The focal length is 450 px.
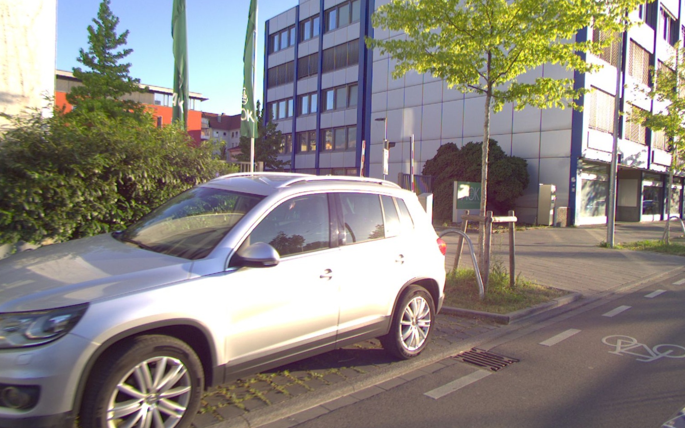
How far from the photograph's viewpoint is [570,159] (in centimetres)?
2127

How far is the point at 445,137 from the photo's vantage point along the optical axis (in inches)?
1029

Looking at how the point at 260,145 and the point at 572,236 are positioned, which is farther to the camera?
the point at 260,145

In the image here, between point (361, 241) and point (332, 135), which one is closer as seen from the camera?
point (361, 241)

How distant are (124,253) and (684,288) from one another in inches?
362

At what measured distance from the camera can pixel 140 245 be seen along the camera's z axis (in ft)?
9.97

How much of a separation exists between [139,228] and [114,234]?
0.51 meters

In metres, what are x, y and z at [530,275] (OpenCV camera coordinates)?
(3.44, 1.08, 8.55)

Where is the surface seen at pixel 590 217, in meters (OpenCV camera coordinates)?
(12.04, 0.16, 22.79)

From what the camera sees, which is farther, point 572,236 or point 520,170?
point 520,170

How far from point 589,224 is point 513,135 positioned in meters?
5.43

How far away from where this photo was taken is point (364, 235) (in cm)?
396

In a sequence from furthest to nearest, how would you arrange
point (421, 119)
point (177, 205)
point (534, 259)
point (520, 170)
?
point (421, 119) → point (520, 170) → point (534, 259) → point (177, 205)

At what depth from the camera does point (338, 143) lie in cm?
3773

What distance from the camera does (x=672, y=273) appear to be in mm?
10155

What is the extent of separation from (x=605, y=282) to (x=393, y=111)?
21.8 meters

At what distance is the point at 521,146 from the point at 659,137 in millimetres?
12382

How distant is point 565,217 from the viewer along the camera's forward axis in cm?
2053

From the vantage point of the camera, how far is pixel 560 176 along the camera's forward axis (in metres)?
21.6

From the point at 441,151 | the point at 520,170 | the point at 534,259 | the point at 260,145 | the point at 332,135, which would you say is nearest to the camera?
the point at 534,259

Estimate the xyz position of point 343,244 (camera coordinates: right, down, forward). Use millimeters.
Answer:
(3, 236, 3656)

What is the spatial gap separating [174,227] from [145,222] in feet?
2.15

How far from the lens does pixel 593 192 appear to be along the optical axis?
23.2 metres
